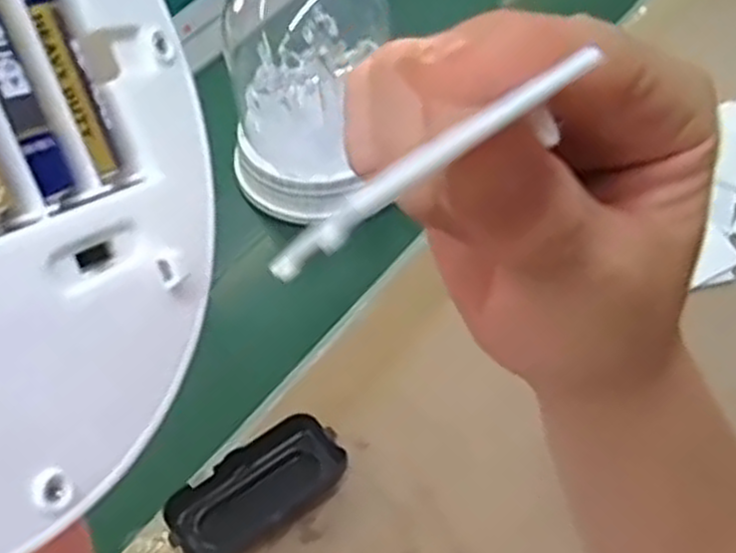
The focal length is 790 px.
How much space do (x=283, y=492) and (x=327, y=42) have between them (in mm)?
311

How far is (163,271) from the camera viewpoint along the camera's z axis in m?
0.17

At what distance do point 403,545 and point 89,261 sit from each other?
35.8 centimetres

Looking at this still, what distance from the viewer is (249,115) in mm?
631

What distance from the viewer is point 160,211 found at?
178mm

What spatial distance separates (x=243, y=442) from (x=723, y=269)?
35.9 centimetres

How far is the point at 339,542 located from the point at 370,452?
0.199 ft

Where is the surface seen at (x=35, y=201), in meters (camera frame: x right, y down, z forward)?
(-0.063, -0.014, 0.153)

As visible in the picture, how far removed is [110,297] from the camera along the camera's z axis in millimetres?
161

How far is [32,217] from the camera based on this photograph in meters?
0.15

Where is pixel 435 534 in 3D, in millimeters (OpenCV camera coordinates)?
(41, 156, 468)

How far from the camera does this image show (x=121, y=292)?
163 mm

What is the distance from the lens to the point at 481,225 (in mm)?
151

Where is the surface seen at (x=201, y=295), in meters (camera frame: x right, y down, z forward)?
(-0.038, 0.005, 0.182)

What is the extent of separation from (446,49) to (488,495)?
39.3cm

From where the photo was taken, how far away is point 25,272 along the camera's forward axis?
145 millimetres

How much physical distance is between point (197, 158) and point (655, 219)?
4.27 inches

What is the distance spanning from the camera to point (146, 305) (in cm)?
16.9
